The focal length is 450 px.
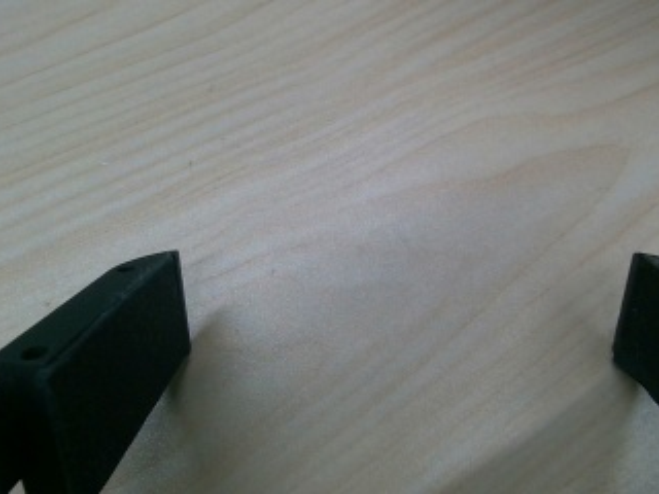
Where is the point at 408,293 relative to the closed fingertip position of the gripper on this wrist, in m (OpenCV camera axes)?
(0.001, 0.003, -0.010)

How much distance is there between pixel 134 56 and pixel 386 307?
0.112m

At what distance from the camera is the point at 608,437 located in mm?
85

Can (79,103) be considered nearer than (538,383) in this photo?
No

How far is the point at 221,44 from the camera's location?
0.144 metres

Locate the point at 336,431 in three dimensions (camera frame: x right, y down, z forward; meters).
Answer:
(0.002, 0.037, 0.091)

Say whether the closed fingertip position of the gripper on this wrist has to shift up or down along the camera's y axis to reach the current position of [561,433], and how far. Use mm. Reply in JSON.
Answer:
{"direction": "down", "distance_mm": 30}

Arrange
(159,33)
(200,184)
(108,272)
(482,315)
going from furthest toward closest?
(159,33)
(200,184)
(482,315)
(108,272)

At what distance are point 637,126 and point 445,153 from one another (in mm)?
55

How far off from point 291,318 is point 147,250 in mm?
40

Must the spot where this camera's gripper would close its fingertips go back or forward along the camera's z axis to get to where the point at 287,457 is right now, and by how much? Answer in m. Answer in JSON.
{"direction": "back", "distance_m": 0.023}

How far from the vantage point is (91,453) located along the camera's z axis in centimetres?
6.3

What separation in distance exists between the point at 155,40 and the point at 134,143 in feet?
0.137

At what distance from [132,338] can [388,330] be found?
0.051m

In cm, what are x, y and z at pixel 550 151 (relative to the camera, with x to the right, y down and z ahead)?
(6.0, -2.6, 11.6)

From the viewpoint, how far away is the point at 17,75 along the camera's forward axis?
0.143m

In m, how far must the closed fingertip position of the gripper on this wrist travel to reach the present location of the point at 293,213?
0.031

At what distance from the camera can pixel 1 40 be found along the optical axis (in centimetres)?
15.1

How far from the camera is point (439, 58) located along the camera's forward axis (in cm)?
13.5

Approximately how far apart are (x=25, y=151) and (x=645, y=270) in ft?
0.502

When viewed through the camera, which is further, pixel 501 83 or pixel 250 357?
pixel 501 83

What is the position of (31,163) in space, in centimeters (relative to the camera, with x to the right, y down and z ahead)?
(-8.1, -2.3, 12.7)

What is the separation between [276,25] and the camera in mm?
146

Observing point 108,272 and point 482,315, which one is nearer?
point 108,272

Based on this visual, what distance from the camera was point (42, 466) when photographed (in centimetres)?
5.9

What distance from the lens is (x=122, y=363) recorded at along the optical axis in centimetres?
6.9

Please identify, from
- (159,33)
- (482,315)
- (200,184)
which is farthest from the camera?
(159,33)
